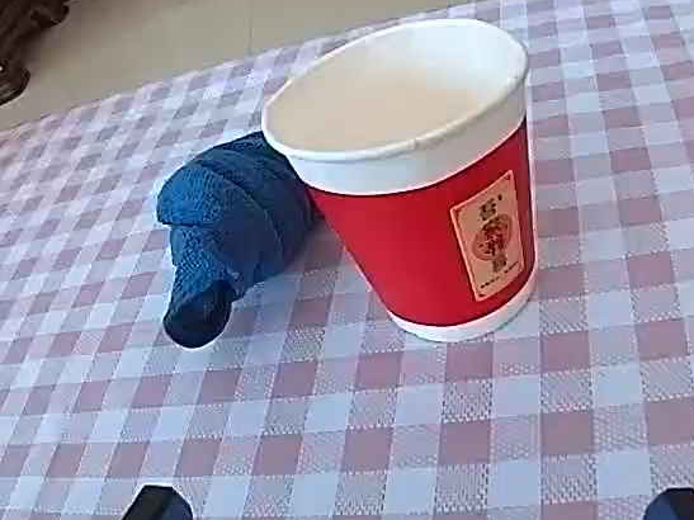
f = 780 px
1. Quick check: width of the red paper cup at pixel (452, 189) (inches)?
2.4
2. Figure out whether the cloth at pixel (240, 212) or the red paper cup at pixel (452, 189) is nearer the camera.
red paper cup
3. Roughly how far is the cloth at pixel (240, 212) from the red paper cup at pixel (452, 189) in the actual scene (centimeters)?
8.4
